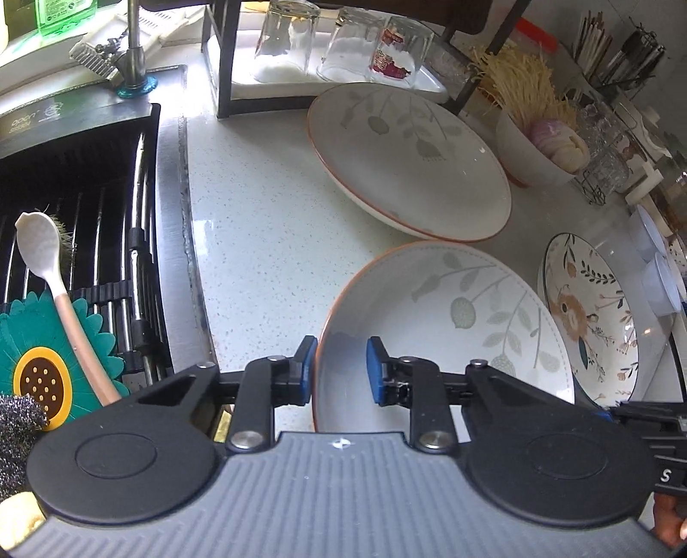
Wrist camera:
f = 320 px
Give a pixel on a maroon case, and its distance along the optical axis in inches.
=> Not in view
Could you check which is nearer to the camera, point 327,403 or point 610,304?
=> point 327,403
Estimate depth: the sink. Measure in inches. Digits only.
=> 9.5
